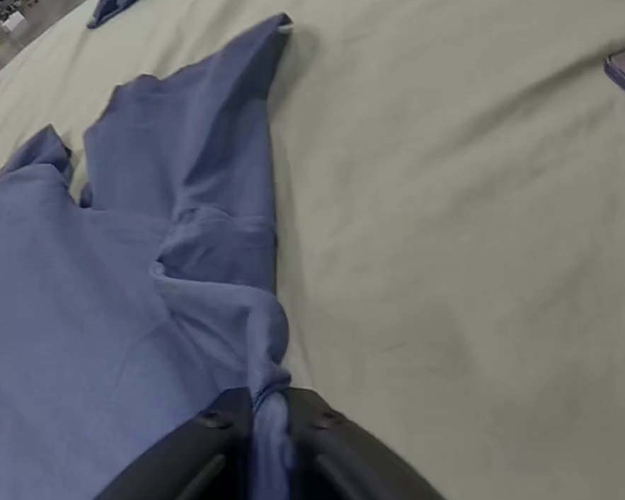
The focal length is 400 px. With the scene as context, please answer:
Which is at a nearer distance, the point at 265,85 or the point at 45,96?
the point at 265,85

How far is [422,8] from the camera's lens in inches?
9.93

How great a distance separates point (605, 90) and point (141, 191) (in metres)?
0.27

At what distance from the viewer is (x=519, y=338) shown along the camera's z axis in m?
0.14

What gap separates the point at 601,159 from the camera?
0.16 m

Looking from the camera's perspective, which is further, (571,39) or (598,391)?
(571,39)

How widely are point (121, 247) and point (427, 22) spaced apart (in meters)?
0.24

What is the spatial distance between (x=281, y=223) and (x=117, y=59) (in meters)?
0.36

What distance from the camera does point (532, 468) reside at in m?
0.12

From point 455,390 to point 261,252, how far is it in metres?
0.10

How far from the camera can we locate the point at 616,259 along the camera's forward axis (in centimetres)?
13.9

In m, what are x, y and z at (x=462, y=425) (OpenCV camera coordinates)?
(0.055, 0.063, 0.132)

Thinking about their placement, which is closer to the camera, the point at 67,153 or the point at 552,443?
the point at 552,443

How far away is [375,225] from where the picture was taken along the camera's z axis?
18.3cm

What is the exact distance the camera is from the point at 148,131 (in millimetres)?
246

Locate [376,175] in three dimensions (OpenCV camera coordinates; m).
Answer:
(0.032, -0.037, 0.197)

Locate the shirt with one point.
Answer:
(56, 309)

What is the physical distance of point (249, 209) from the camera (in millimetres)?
192
